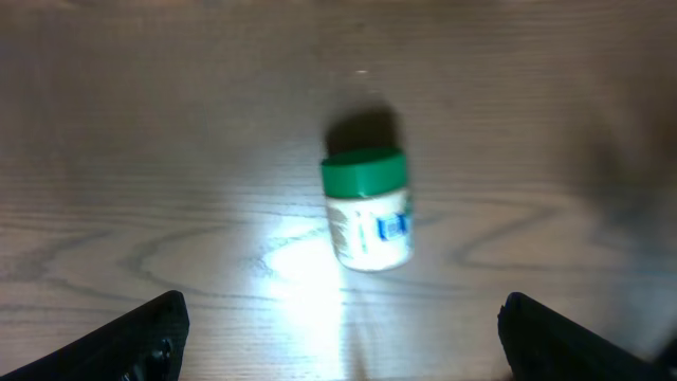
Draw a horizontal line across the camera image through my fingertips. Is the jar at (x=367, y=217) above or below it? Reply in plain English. The jar at (x=367, y=217) appears above the fingertips in the camera image.
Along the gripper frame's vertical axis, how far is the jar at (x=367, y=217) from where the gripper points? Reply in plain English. The up/down move of the end effector in its own frame that lines it up with the jar at (x=367, y=217) is 5.0 cm down.
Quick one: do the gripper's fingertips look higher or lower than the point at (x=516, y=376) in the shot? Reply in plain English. The gripper's fingertips are higher in the shot.
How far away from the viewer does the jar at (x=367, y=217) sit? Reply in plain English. The camera is separated from the jar at (x=367, y=217) by 23.9 cm.
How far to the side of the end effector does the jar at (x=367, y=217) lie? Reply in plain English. Centering the tool tip on the jar at (x=367, y=217) calls for a sideways translation of 1.9 cm right.
